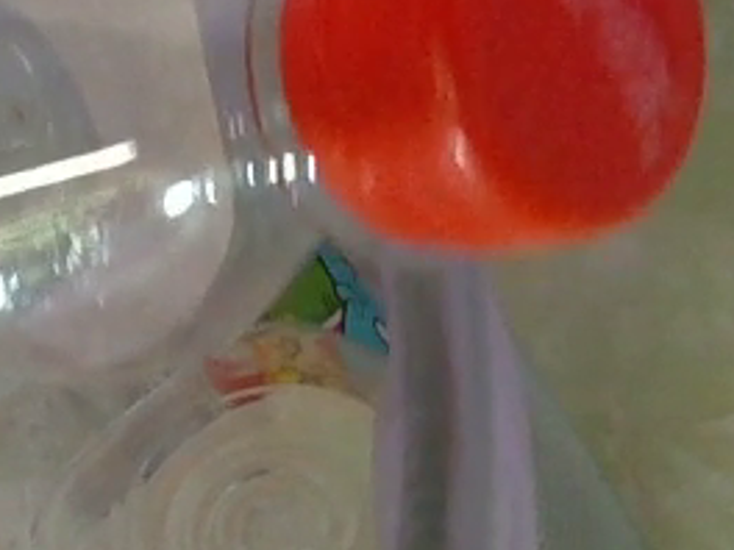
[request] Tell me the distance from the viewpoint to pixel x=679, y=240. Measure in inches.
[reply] roughly 16in
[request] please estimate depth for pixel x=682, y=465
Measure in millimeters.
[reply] roughly 374mm
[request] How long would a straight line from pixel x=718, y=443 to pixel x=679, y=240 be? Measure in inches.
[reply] roughly 3in
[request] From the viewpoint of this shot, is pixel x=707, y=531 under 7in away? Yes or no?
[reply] no
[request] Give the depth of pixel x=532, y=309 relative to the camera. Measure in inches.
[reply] roughly 16in
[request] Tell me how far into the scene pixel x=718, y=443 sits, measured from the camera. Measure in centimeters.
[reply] roughly 37cm
